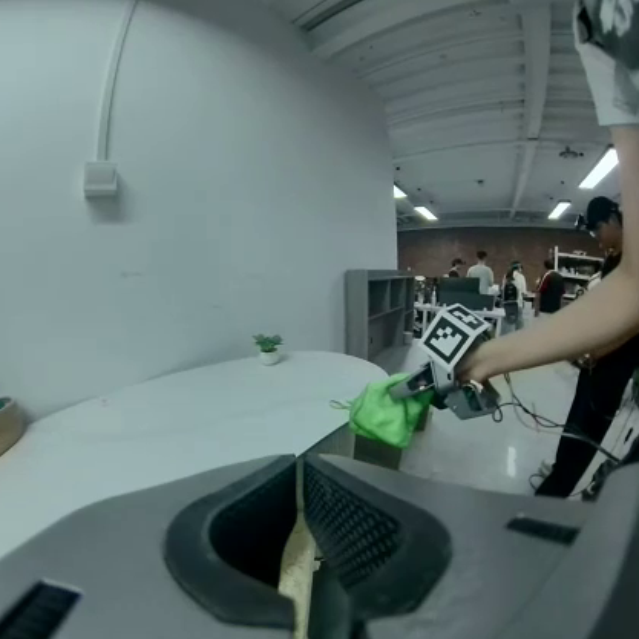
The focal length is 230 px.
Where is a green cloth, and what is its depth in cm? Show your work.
Pixel: (386, 420)
Edge pixels: (361, 393), (417, 422)
Size in the image = √((417 - 361)² + (422 - 393)²) = 63 px
Actual size ≈ 12.3 cm
Depth = focal length · actual size / size in the image = 230 · 12.3 / 63 = 44.9 cm
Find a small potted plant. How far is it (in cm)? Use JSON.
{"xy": [267, 344], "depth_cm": 70.0}
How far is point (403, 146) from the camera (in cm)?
210.1
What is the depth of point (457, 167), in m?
2.407
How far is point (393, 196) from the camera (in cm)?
162.5
